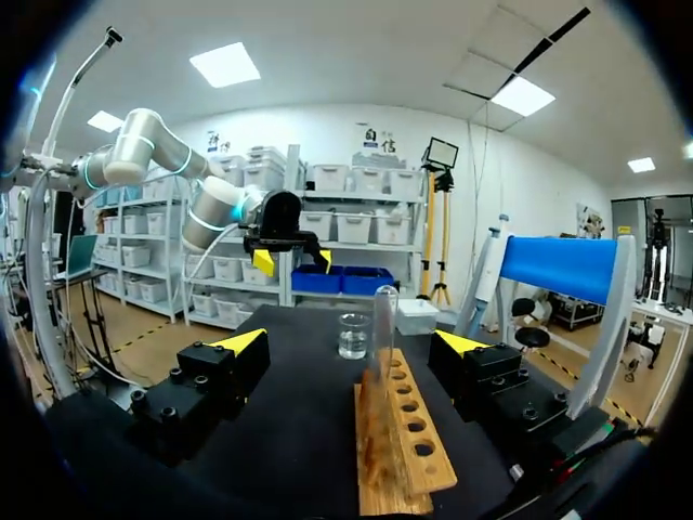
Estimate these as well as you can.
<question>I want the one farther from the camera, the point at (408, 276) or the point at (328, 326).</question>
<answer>The point at (408, 276) lies farther out.</answer>
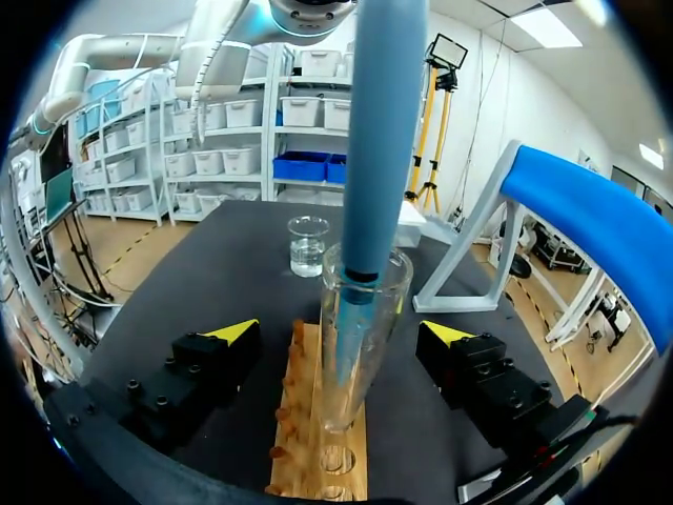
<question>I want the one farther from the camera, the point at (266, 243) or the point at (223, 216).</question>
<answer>The point at (223, 216) lies farther out.</answer>
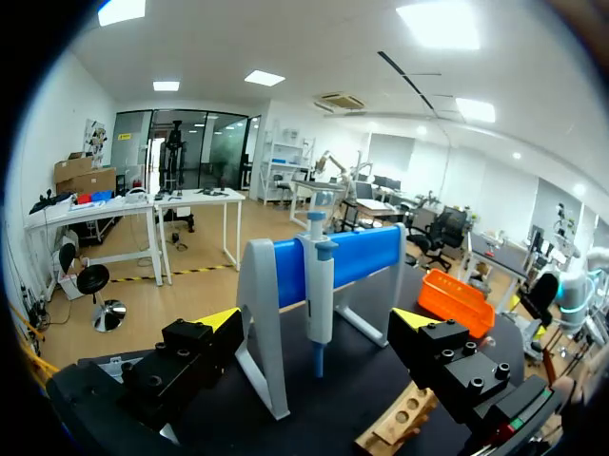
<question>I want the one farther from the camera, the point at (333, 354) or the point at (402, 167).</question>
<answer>The point at (402, 167) lies farther out.</answer>
